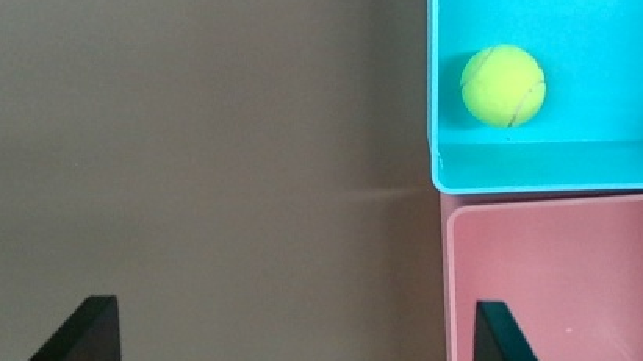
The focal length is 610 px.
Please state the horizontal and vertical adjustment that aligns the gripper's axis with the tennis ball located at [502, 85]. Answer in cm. Move the gripper 13.6 cm right and 3.2 cm up.
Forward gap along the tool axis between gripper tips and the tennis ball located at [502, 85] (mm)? Looks like 302 mm.
